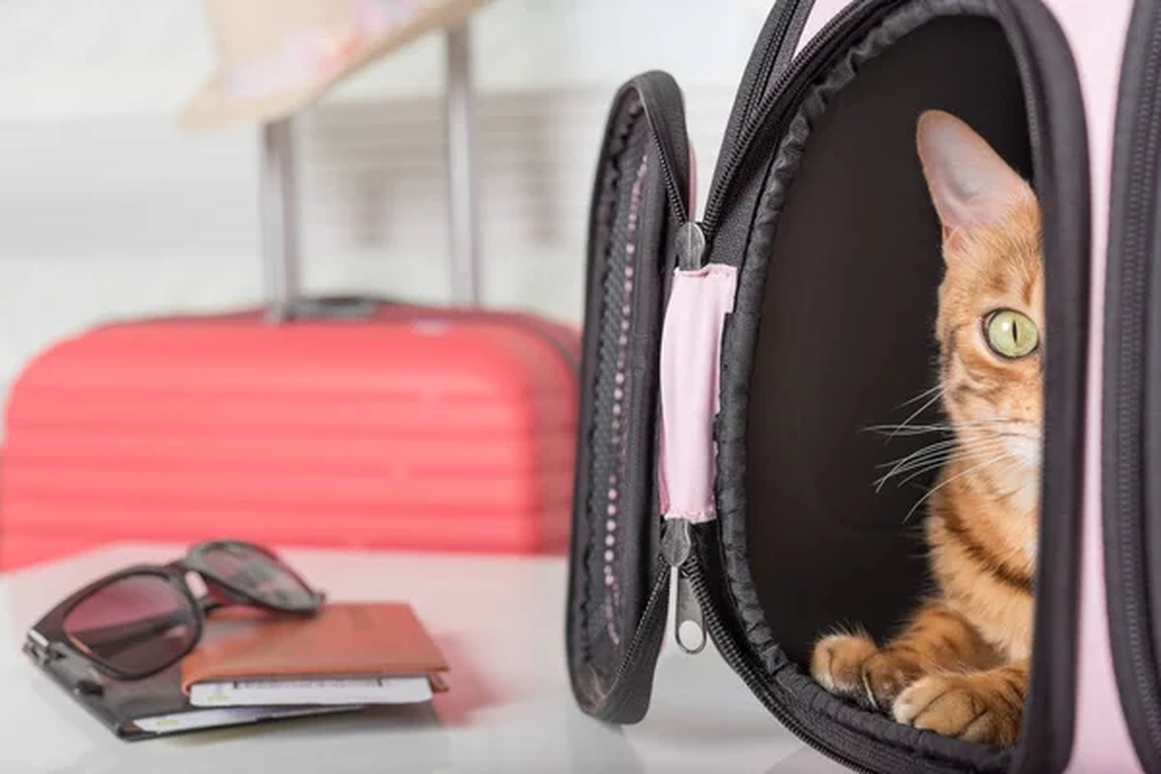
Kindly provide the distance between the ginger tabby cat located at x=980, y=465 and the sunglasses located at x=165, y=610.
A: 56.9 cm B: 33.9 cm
B
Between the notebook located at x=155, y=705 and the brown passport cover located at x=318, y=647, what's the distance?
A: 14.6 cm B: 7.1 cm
B
